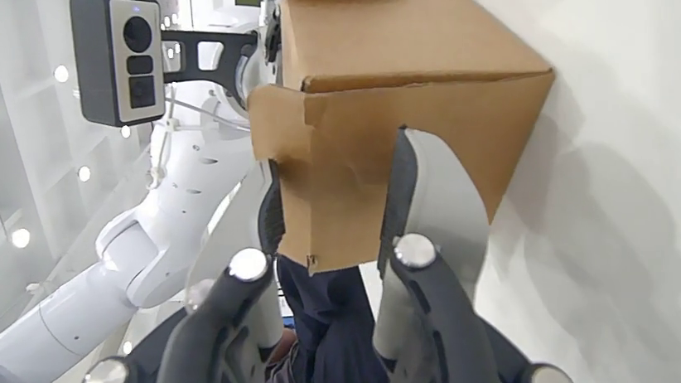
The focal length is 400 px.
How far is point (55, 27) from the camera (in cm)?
506.1
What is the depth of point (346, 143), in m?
0.12
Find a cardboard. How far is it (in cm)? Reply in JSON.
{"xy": [369, 65], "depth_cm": 11.3}
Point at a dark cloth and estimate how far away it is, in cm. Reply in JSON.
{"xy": [332, 375], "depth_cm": 79.7}
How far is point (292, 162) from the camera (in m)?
0.13
